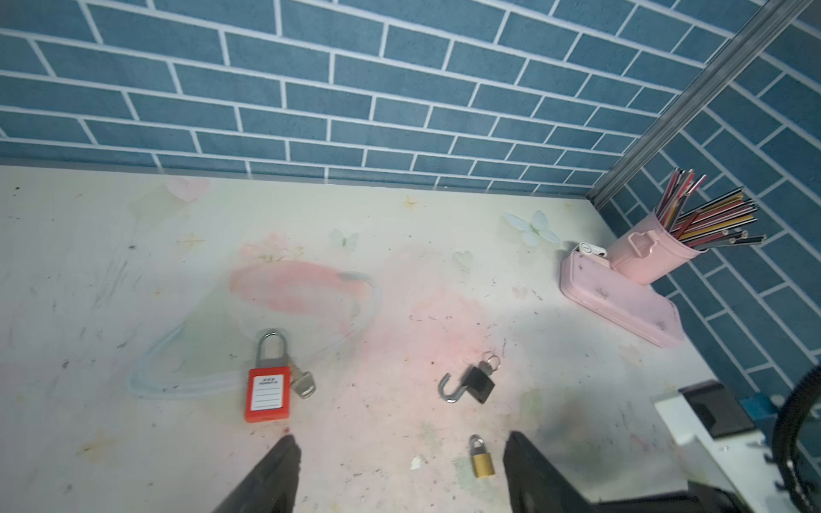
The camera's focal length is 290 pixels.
Setting something down next to the red padlock located at (266, 401) but not between the brass padlock located at (483, 465) and the red padlock located at (266, 401), which side of the red padlock located at (266, 401) should it go, right or left?
Left.
If I drag the brass padlock located at (483, 465) straight away from the red padlock located at (266, 401), which way does it move in the image, right or left?
Right.
